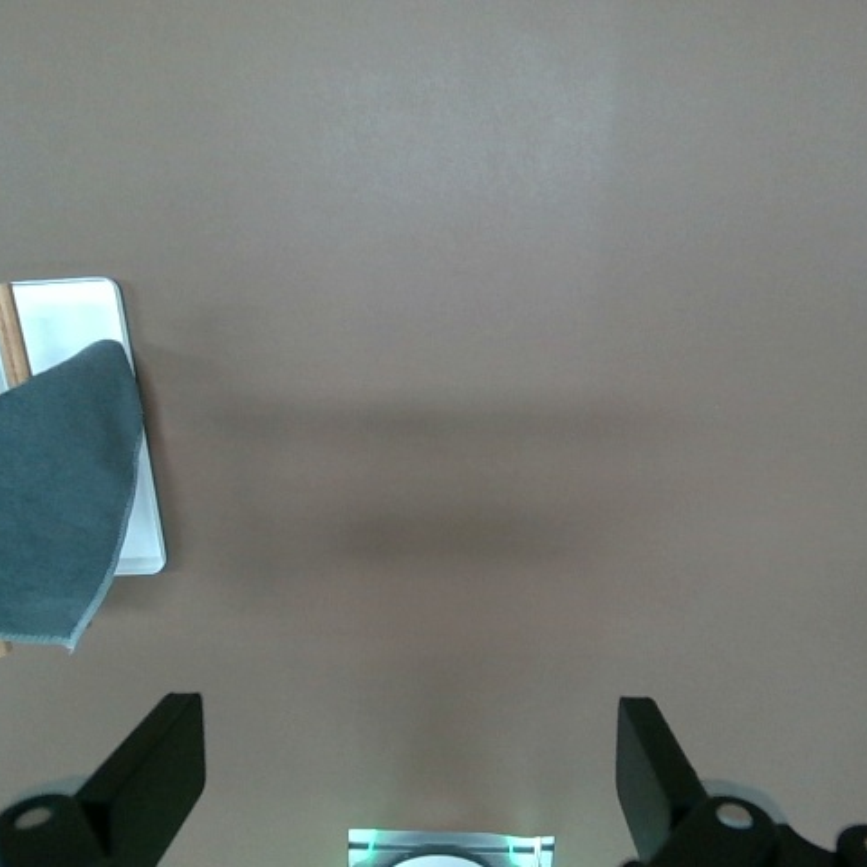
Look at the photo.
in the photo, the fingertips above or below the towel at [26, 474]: below
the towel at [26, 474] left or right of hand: left
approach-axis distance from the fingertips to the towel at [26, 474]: 11.1 in
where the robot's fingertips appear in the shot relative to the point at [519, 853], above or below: above
